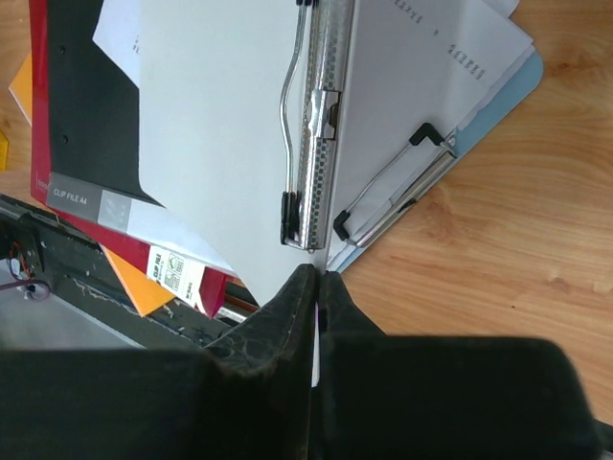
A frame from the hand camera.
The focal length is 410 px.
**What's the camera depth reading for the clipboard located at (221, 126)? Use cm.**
The distance between the lens and the clipboard located at (221, 126) is 33.2 centimeters.

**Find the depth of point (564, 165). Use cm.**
Seen from the camera, point (564, 165) lies at a depth of 20.7 centimeters.

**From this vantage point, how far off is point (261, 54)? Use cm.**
From the look of it, point (261, 54) is 29.3 centimeters from the camera.

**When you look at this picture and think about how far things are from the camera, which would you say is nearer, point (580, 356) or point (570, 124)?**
Between point (580, 356) and point (570, 124), the lens is nearest to point (570, 124).

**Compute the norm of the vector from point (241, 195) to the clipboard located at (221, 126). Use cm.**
The actual distance between point (241, 195) and the clipboard located at (221, 126) is close to 5.7 centimeters.

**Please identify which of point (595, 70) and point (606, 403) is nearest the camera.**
Of point (595, 70) and point (606, 403), nearest the camera position is point (595, 70).

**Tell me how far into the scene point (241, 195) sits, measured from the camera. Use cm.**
The picture puts point (241, 195) at a depth of 33.9 centimeters.

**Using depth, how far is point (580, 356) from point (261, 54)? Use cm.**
The distance from point (580, 356) to point (261, 54) is 28.7 centimeters.

